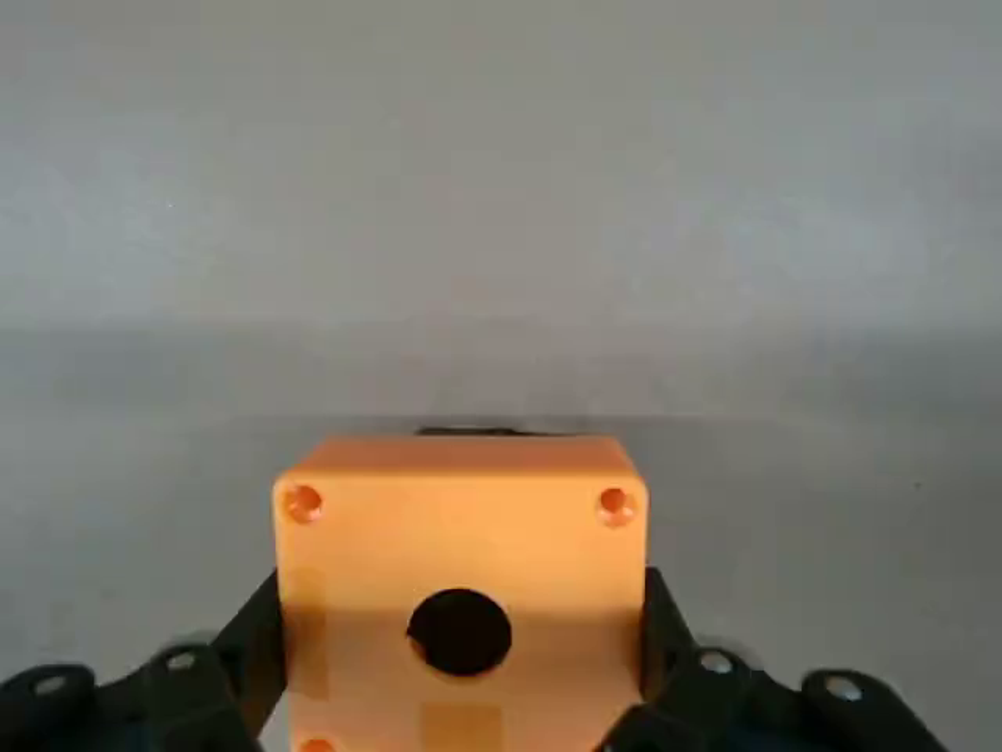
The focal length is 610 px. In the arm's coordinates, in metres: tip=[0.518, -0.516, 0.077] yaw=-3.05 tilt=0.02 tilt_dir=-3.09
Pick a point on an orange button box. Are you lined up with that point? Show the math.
Orange button box: at (461, 583)
Going straight down, the gripper lands at: (471, 581)
Gap right in the image ≈ -0.001 m
Gap up in the image ≈ 0.014 m
Image right, in the arm's axes = (cos(yaw), sin(yaw)) = (cos(-3.05), sin(-3.05)) = (-0.996, -0.091)
Image up, in the arm's axes = (-sin(yaw), cos(yaw)) = (0.091, -0.996)
Move = gap right × image right + gap up × image up = -0.001 × (-0.996, -0.091) + 0.014 × (0.091, -0.996) = (0.002, -0.014) m
Goal = tip + move = (0.518, -0.516) + (0.002, -0.014) = (0.520, -0.530) m
Distance to move = √(0.002² + (-0.014)²) = 0.014 m
Lined up (within 0.02 m)? 0.014 < 0.02, so yes
